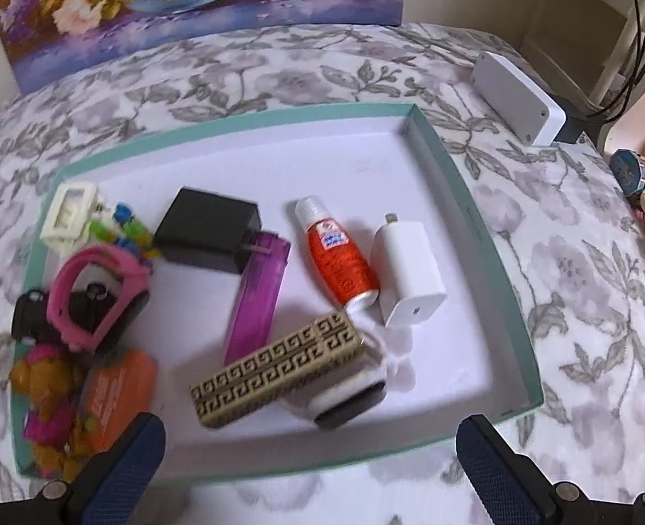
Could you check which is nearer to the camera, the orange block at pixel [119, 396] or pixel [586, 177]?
The orange block at pixel [119, 396] is closest.

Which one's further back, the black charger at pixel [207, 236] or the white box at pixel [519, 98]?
The white box is the farther one.

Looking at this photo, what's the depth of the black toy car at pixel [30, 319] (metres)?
It's about 0.152 metres away.

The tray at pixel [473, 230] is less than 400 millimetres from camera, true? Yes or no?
yes

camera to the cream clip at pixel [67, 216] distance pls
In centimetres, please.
Roughly 20.1 centimetres.

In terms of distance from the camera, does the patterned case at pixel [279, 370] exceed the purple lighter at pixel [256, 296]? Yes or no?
no

